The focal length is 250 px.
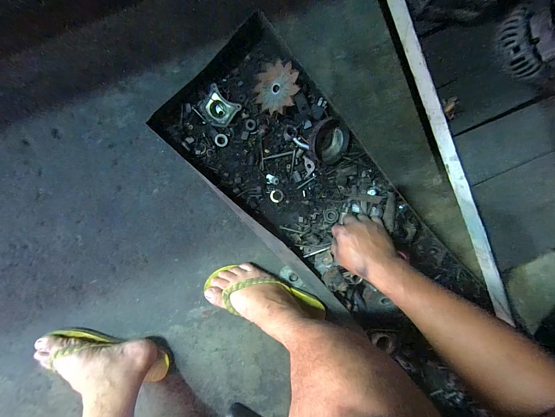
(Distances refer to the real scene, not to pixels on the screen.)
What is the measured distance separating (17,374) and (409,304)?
2.833ft

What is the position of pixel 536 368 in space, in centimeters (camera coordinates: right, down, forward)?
(27.0, 16.6, 25.6)

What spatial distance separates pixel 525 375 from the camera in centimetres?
25.6

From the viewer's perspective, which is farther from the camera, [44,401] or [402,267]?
[44,401]

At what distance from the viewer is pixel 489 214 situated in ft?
1.64

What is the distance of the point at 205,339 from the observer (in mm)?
592

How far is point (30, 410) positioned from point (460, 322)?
92.6 centimetres

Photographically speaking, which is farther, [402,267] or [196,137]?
[196,137]

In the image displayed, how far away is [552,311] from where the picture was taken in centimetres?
61.0

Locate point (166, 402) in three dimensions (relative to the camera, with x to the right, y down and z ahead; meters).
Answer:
(-0.269, 0.469, 0.596)

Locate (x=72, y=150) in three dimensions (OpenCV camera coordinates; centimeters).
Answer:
(-46.0, -12.9, 55.1)

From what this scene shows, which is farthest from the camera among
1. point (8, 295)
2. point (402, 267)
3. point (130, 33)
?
point (8, 295)

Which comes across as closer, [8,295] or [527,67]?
[527,67]

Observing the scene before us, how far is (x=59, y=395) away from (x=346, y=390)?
0.74 meters

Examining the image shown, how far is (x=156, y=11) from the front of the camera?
0.49 metres

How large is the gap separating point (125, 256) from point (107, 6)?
20.16 inches

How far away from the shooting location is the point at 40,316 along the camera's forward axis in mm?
574

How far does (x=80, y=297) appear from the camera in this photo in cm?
58.1

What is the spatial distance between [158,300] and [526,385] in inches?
24.85

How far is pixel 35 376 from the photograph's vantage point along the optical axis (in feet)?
1.89

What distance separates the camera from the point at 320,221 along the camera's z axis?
0.55m

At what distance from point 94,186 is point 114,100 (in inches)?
7.82

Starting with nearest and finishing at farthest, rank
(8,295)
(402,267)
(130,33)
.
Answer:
(402,267), (130,33), (8,295)
